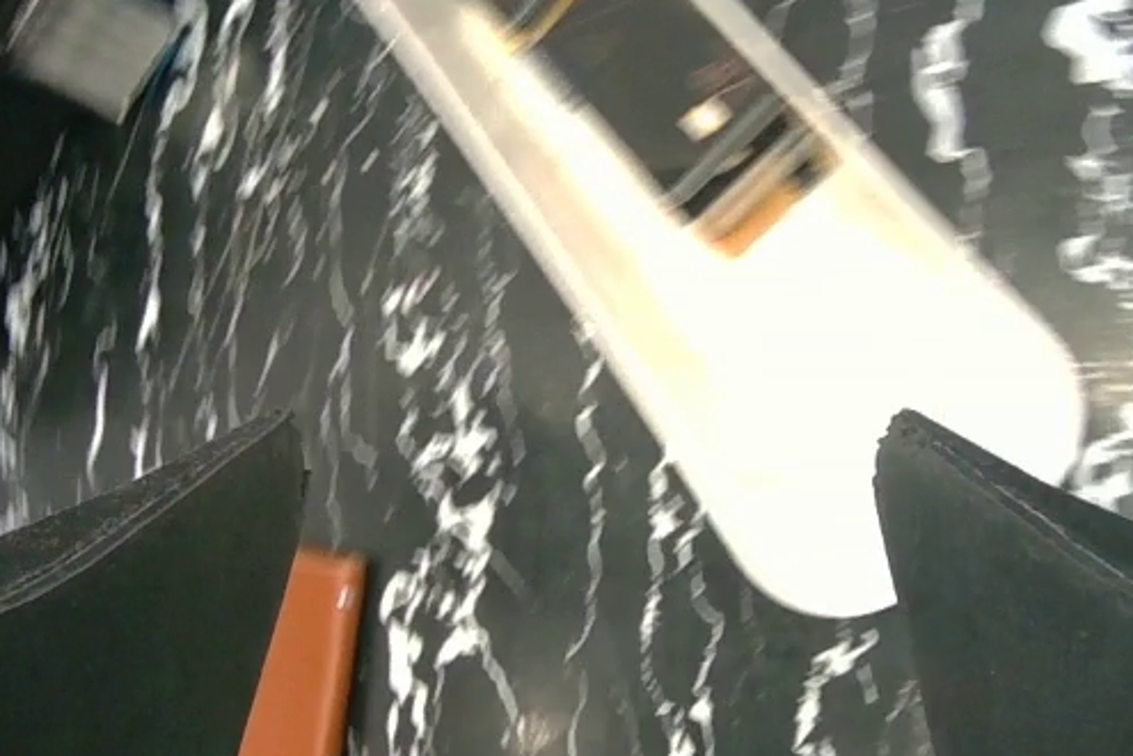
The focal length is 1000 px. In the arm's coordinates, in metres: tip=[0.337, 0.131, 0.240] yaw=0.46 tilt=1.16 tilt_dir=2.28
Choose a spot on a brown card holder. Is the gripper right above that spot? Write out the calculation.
Brown card holder: at (296, 725)
Going straight down, the gripper lands at: (913, 485)
Error right in the picture ≈ -0.272 m
Error up in the picture ≈ -0.098 m
Picture right, in the arm's axes = (cos(yaw), sin(yaw)) = (cos(0.46), sin(0.46)) = (0.896, 0.444)
Picture up, in the arm's axes = (-sin(yaw), cos(yaw)) = (-0.444, 0.896)
Move = error right × picture right + error up × picture up = -0.272 × (0.896, 0.444) + (-0.098) × (-0.444, 0.896) = (-0.200, -0.209) m
Target = tip + move = (0.337, 0.131) + (-0.200, -0.209) = (0.137, -0.078) m
Distance to move = √((-0.200)² + (-0.209)²) = 0.289 m
Lined up (within 0.02 m)? 0.289 ≥ 0.02, so no
